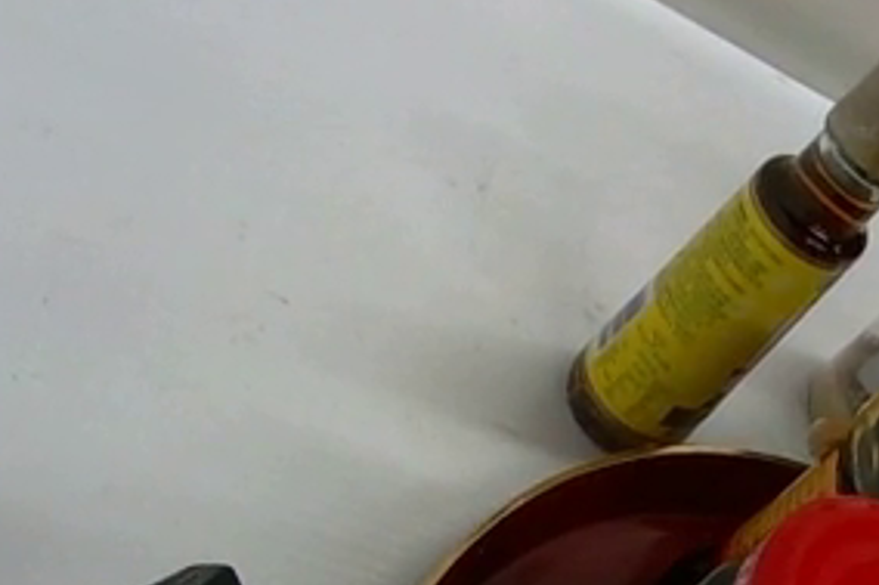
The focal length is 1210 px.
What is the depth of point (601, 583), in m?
0.351
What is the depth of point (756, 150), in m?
0.528
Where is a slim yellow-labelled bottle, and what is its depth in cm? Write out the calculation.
Position in the image: (787, 233)
Opposite edges: (725, 207), (815, 296)
Apparent size = √((815 - 725)² + (296 - 207)²) = 127 px
Physical size ≈ 3.4 cm
Depth = focal length × physical size / apparent size = 1210 × 3.4 / 127 = 32.4 cm
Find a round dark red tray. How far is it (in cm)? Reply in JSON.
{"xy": [561, 583], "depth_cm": 34.4}
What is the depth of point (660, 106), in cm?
50.6
